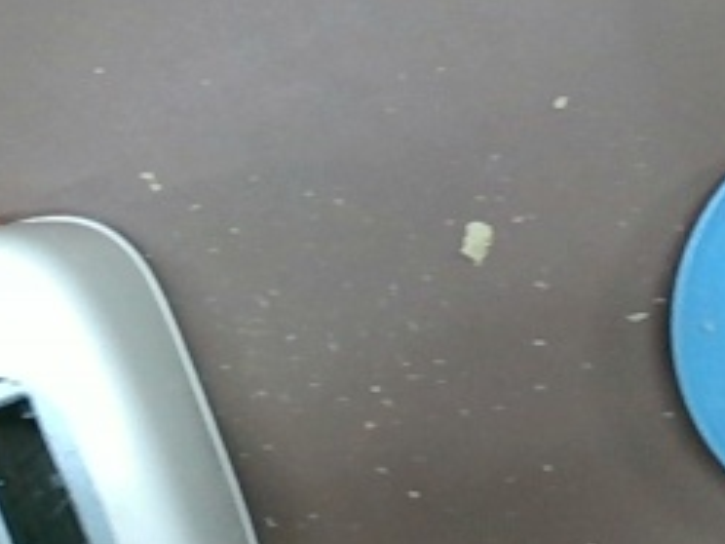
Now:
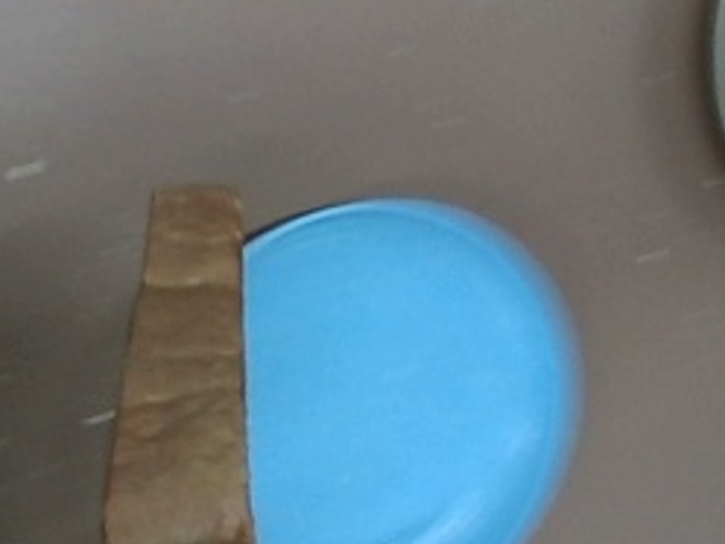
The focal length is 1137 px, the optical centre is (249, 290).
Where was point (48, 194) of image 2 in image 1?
[585, 118]
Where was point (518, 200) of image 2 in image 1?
out of view
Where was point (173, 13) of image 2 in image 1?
out of view
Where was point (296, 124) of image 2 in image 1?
out of view
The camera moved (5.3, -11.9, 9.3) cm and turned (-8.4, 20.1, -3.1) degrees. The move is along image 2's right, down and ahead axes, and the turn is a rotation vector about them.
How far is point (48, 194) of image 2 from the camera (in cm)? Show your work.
In image 1: (585, 118)
Lens distortion: small
Corrected for the turn = (585, 118) rotated by (8.4, -20.1, 3.1) degrees = (193, -40)
Disparity in y = -40 - 194 = -234 px
Pixels from centre = -40 - 290 = -330 px
Depth = (focal length × move down - pixels from centre × move ahead) / disparity = (1137 × (-11.9) - (-330) × 9.3) / (-234) = (-13530.3 - (-3069)) / (-234) = -10461.3 / (-234) = 44.7 cm
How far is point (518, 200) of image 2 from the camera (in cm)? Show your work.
In image 1: out of view, so can't triangulate
Estimated depth ≈ 50.8 cm
